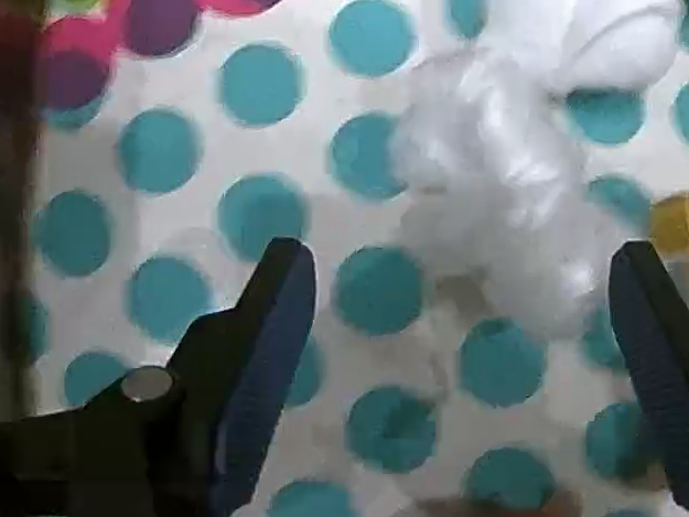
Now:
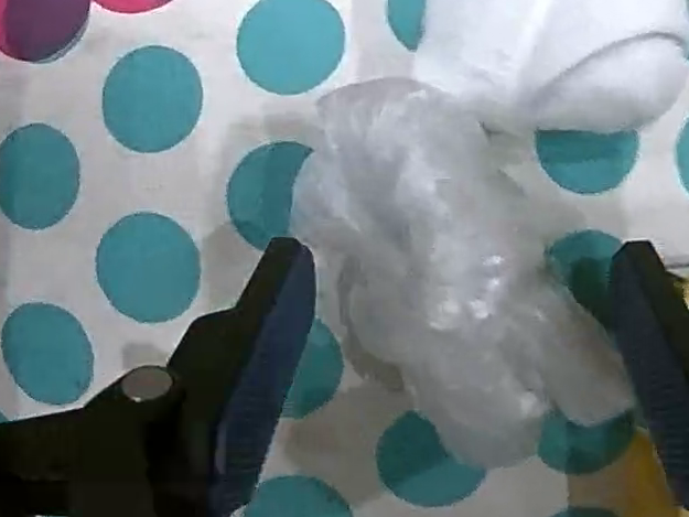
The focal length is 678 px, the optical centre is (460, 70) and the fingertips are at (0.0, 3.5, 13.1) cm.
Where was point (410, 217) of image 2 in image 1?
[491, 152]
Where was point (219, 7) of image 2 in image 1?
[313, 11]
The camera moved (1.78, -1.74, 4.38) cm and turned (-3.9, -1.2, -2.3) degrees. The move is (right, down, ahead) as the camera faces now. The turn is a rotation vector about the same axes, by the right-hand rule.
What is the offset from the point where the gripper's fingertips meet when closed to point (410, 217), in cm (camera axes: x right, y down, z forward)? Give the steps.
In image 1: (491, 152)
Lens distortion: small
With the camera's turn undone = (491, 152) rotated by (3.9, 1.2, 2.3) degrees = (503, 107)
Parallax in y = 107 - 217 = -110 px
Pixels from centre = 107 - 70 = 37 px
Depth = (focal length × move down - pixels from centre × move ahead) / parallax = (678 × (-1.74) - 37 × 4.38) / (-110) = (-1179.72 - 162.06) / (-110) = -1341.78 / (-110) = 12.2 cm
Right of the camera = (x - centre x) × depth / focal length = (410 - 460) × 12.2 / 678 = -0.9 cm
Down from the camera = (y - centre y) × depth / focal length = (217 - 70) × 12.2 / 678 = 2.6 cm
From the fingertips = (right, down, depth) - fingertips = (-0.9, 2.6, 12.2) - (0.0, 3.5, 13.1) = (-0.9, -0.9, -0.9) cm
If I closed now, would that point be between the fingertips? yes
